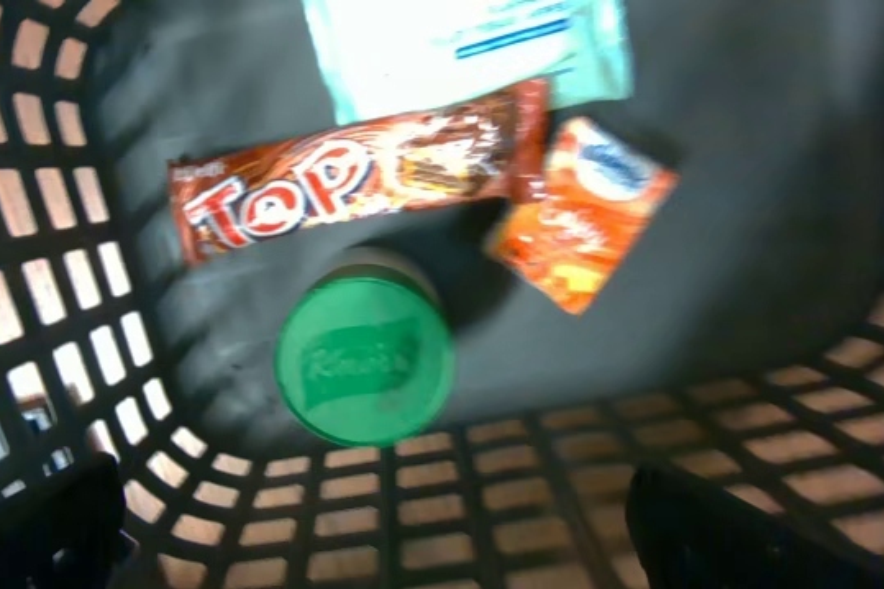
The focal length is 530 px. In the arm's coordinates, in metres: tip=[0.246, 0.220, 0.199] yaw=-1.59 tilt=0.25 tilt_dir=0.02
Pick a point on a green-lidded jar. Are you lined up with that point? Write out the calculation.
Green-lidded jar: at (364, 350)
Going straight down, the gripper lands at: (371, 336)
Offset right in the picture ≈ -0.002 m
Offset up in the picture ≈ -0.005 m
Picture right, in the arm's axes = (cos(yaw), sin(yaw)) = (cos(-1.59), sin(-1.59)) = (-0.019, -1.000)
Picture up, in the arm's axes = (-sin(yaw), cos(yaw)) = (1.000, -0.019)
Move = offset right × picture right + offset up × picture up = -0.002 × (-0.019, -1.000) + (-0.005) × (1.000, -0.019) = (-0.005, 0.002) m
Target = tip + move = (0.246, 0.220) + (-0.005, 0.002) = (0.241, 0.222) m
Length of the move = √((-0.005)² + 0.002²) = 0.005 m
Lined up (within 0.02 m)? 0.005 < 0.02, so yes
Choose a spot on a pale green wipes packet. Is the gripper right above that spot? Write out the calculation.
Pale green wipes packet: at (412, 54)
Going straight down, the gripper lands at: (371, 336)
Offset right in the picture ≈ 0.016 m
Offset up in the picture ≈ 0.107 m
Picture right, in the arm's axes = (cos(yaw), sin(yaw)) = (cos(-1.59), sin(-1.59)) = (-0.019, -1.000)
Picture up, in the arm's axes = (-sin(yaw), cos(yaw)) = (1.000, -0.019)
Move = offset right × picture right + offset up × picture up = 0.016 × (-0.019, -1.000) + 0.107 × (1.000, -0.019) = (0.107, -0.018) m
Target = tip + move = (0.246, 0.220) + (0.107, -0.018) = (0.353, 0.202) m
Length of the move = √(0.107² + (-0.018)²) = 0.109 m
Lined up (within 0.02 m)? 0.109 ≥ 0.02, so no
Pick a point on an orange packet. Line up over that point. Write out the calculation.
Orange packet: at (561, 240)
Going straight down, the gripper lands at: (371, 336)
Offset right in the picture ≈ 0.083 m
Offset up in the picture ≈ 0.030 m
Picture right, in the arm's axes = (cos(yaw), sin(yaw)) = (cos(-1.59), sin(-1.59)) = (-0.019, -1.000)
Picture up, in the arm's axes = (-sin(yaw), cos(yaw)) = (1.000, -0.019)
Move = offset right × picture right + offset up × picture up = 0.083 × (-0.019, -1.000) + 0.030 × (1.000, -0.019) = (0.028, -0.084) m
Target = tip + move = (0.246, 0.220) + (0.028, -0.084) = (0.274, 0.136) m
Length of the move = √(0.028² + (-0.084)²) = 0.089 m
Lined up to begin with (within 0.02 m)? 0.089 ≥ 0.02, so no
